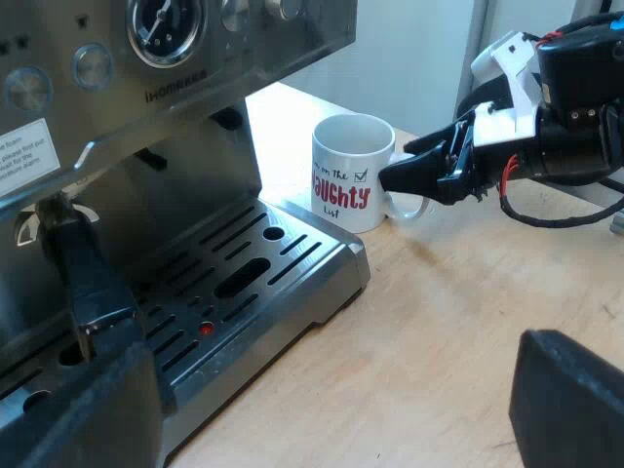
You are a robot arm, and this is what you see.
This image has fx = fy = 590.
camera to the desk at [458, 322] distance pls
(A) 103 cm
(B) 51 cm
B
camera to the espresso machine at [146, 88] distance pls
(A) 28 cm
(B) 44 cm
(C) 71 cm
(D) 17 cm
A
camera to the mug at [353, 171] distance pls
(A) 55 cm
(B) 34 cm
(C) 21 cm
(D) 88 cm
A
